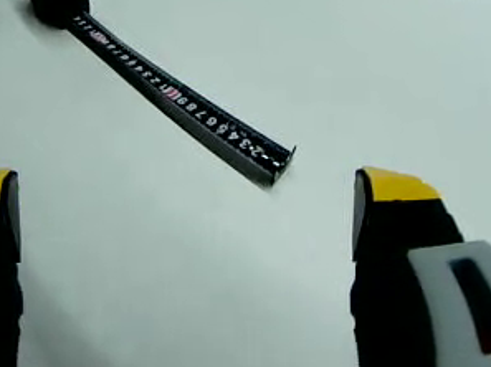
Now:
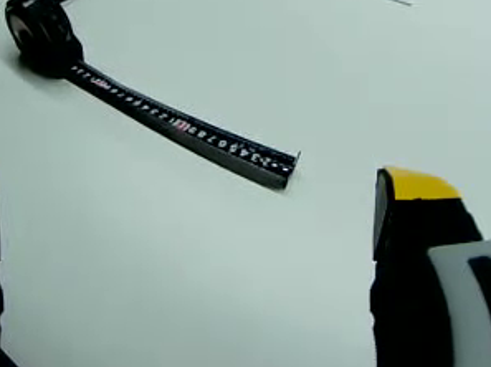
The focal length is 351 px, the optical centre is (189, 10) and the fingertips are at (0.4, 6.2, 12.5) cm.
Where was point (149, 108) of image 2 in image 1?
[143, 69]
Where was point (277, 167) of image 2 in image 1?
[268, 159]
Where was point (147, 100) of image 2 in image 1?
[143, 60]
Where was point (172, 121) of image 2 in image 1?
[163, 87]
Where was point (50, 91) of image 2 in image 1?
[51, 42]
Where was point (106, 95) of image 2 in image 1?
[103, 50]
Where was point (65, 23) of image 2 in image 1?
out of view
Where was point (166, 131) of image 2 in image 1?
[154, 97]
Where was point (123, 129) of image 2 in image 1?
[114, 90]
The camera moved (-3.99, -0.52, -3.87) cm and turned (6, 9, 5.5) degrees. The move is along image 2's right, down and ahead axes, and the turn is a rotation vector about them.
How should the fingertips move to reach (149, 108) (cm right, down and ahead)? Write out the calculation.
Match in image 1: (143, 69)
Lens distortion: small
With the camera's turn undone = (143, 69) rotated by (-6, -9, -5.5) degrees = (92, 117)
Disparity in x = 92 - 149 = -57 px
Pixels from centre = 92 - 189 = -97 px
Depth = (focal length · move right - pixels from centre · move ahead) / disparity = (351 · (-3.99) - (-97) · (-3.87)) / (-57) = (-1400.49 - 375.39) / (-57) = -1775.88 / (-57) = 31.2 cm
Right of the camera ≈ -3.7 cm
Down from the camera ≈ 9.0 cm
From the fingertips = (right, down, depth) - fingertips = (-3.7, 9.0, 31.2) - (0.4, 6.2, 12.5) = (-4.1, 2.8, 18.7) cm
Between the fingers? no
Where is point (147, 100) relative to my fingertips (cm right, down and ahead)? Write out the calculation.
Match in image 1: (143, 60)
Lens distortion: small
With the camera's turn undone = (143, 60) rotated by (-6, -9, -5.5) degrees = (91, 108)
Disparity in x = 91 - 147 = -56 px
Pixels from centre = 91 - 189 = -98 px
Depth = (focal length · move right - pixels from centre · move ahead) / disparity = (351 · (-3.99) - (-98) · (-3.87)) / (-56) = (-1400.49 - 379.26) / (-56) = -1779.75 / (-56) = 31.8 cm
Right of the camera ≈ -3.9 cm
Down from the camera ≈ 8.3 cm
From the fingertips = (right, down, depth) - fingertips = (-3.9, 8.3, 31.8) - (0.4, 6.2, 12.5) = (-4.3, 2.1, 19.3) cm
Between the fingers? no
